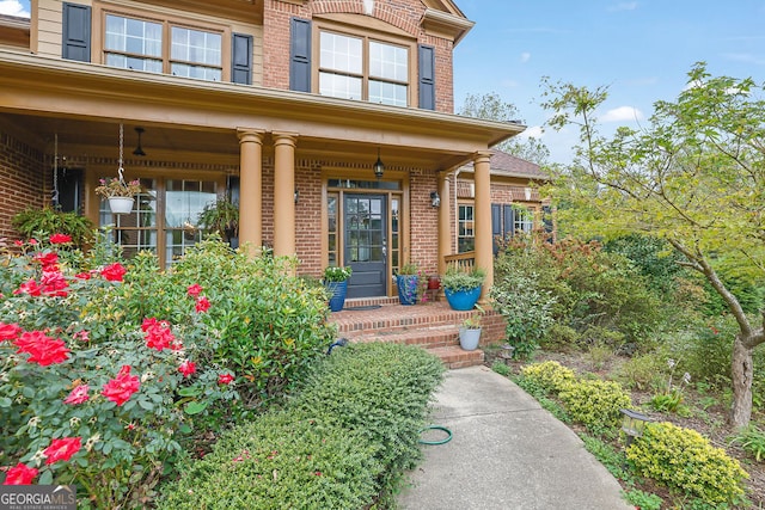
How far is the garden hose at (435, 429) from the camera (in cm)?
302.9
